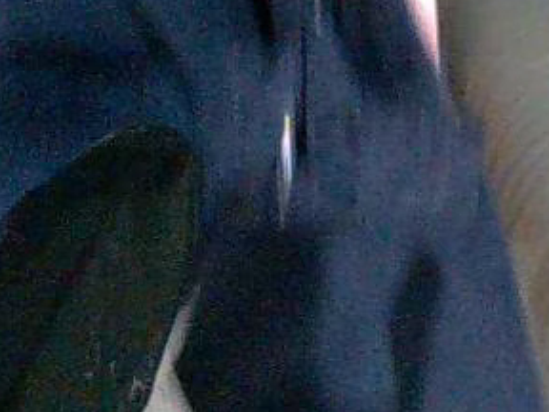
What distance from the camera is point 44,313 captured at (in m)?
0.070

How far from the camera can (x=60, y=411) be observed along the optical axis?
73 mm

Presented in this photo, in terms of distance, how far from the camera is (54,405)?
0.234 feet

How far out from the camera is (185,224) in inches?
3.95

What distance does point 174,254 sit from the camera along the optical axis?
0.314ft
